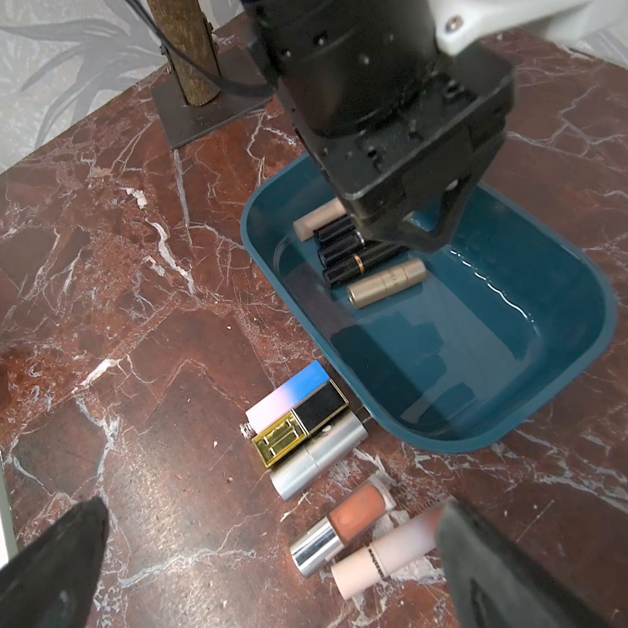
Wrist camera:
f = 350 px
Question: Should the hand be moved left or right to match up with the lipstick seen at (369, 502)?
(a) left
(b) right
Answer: (b)

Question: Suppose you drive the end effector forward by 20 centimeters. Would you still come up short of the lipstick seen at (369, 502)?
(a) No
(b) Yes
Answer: (a)

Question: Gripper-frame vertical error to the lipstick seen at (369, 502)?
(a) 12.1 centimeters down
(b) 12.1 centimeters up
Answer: (a)

